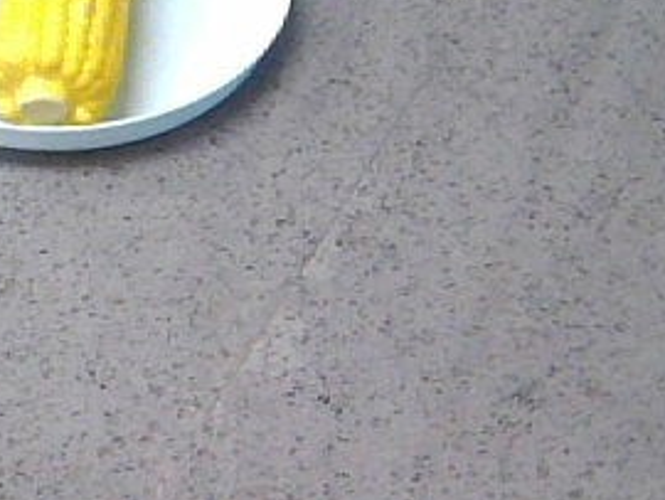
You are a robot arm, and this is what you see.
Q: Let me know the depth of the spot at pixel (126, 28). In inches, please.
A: 17.5in
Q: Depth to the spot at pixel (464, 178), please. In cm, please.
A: 45.6cm
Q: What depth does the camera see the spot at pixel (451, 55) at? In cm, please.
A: 50.0cm
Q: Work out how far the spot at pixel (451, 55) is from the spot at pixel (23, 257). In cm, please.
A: 19.6cm
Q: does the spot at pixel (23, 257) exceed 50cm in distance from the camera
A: No
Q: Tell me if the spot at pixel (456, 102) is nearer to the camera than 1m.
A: Yes
